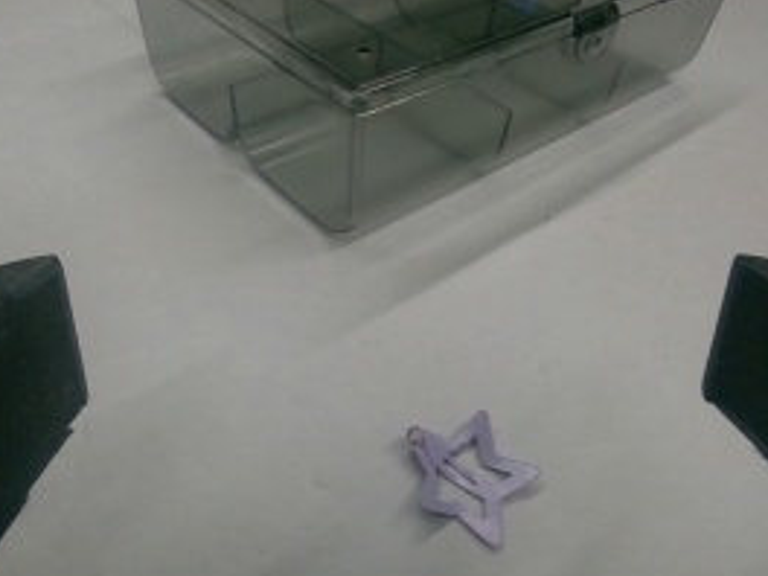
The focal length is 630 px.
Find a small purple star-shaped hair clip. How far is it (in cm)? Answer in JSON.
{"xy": [434, 449], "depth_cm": 14.5}
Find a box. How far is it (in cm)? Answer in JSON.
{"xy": [388, 77], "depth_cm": 16.3}
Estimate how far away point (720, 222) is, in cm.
21.0
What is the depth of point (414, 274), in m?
0.184
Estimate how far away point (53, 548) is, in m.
0.125
